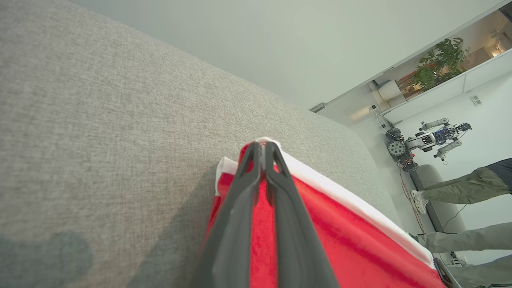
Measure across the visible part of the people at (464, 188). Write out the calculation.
True size ≈ 27.2 cm
Endpoints: (461, 177), (469, 203)
Size in pixels = √((469 - 461)² + (203 - 177)²) = 27 px
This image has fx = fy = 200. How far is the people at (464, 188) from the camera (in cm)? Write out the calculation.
Distance = focal length · true size / size in pixels = 200 · 27.2 / 27 = 201.5 cm
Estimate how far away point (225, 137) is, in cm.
14.4
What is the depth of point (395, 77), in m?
3.247
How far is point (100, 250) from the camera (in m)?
0.069
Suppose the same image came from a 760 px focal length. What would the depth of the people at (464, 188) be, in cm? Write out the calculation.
Distance = focal length · true size / size in pixels = 760 · 27.2 / 27 = 765.6 cm
